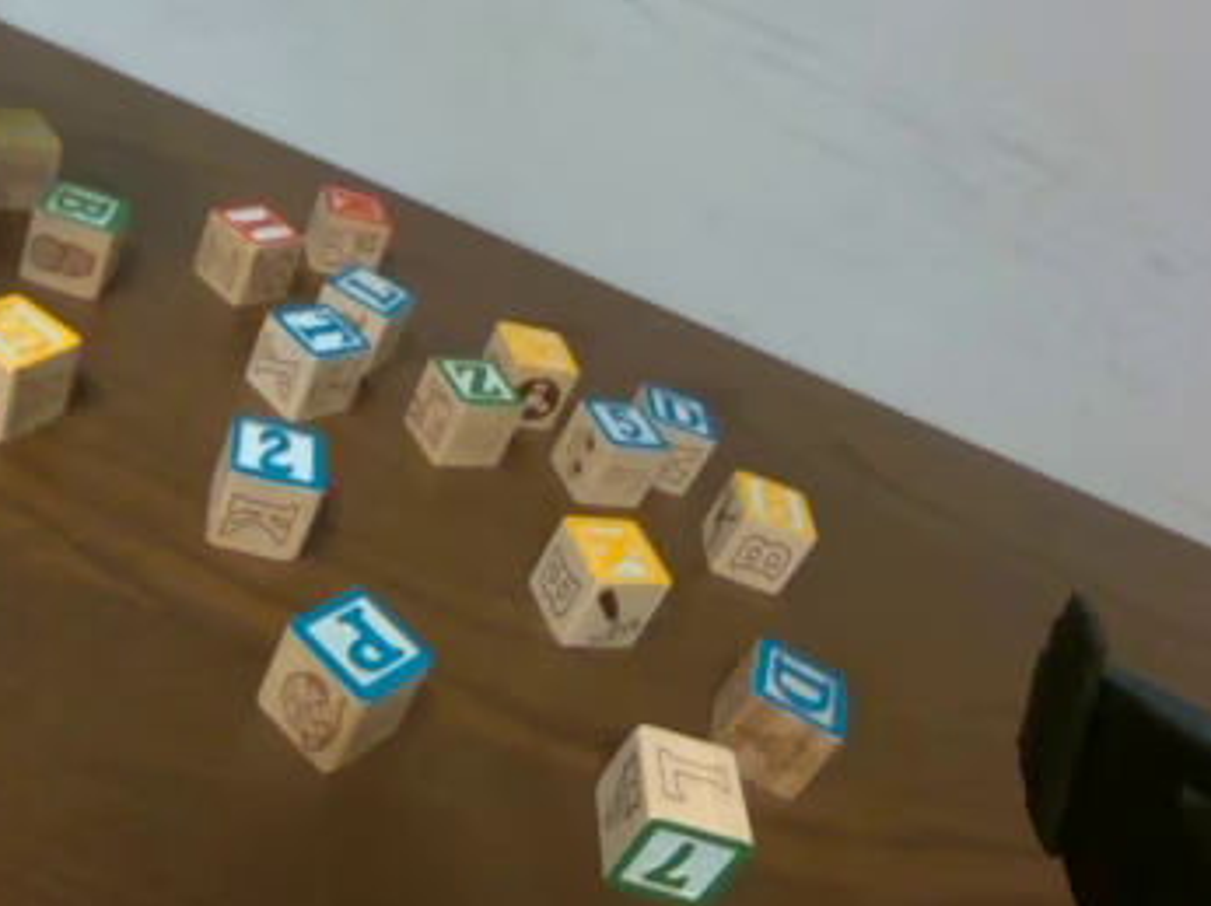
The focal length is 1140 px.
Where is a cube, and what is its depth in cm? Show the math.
Location: (351, 666)
Opposite edges: (286, 732), (398, 621)
Size in the image = sqrt((398 - 286)**2 + (732 - 621)**2) = 158 px
Real size ~ 4.1 cm
Depth = focal length * real size / size in the image = 1140 * 4.1 / 158 = 29.6 cm
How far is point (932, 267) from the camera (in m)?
0.59
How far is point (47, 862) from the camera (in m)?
0.25
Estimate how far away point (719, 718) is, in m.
0.36
